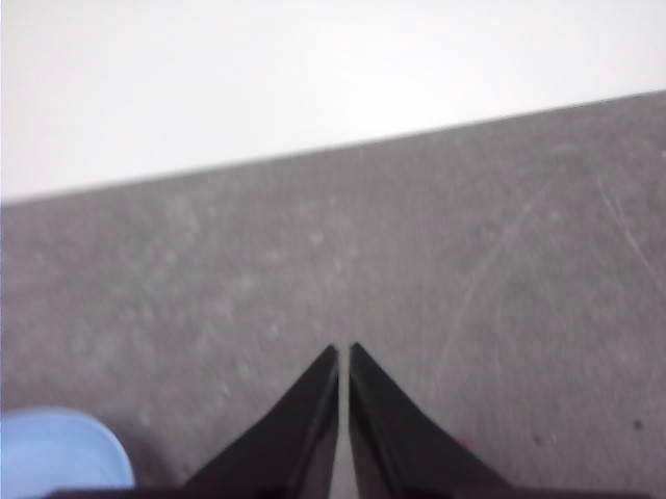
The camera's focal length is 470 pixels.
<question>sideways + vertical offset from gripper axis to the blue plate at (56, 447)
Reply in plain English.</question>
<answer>The in-plane displacement from the gripper axis to the blue plate at (56, 447) amounts to 17.3 cm left and 14.4 cm down.</answer>
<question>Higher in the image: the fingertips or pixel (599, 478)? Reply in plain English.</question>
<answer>The fingertips are higher in the image.</answer>
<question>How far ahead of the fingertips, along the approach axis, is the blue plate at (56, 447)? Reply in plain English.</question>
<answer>Ignoring sideways offset, the blue plate at (56, 447) is ahead of the fingertips along the tool axis by 11.8 cm.</answer>
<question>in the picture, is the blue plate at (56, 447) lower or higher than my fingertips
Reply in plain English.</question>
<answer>The blue plate at (56, 447) is lower in the picture.</answer>
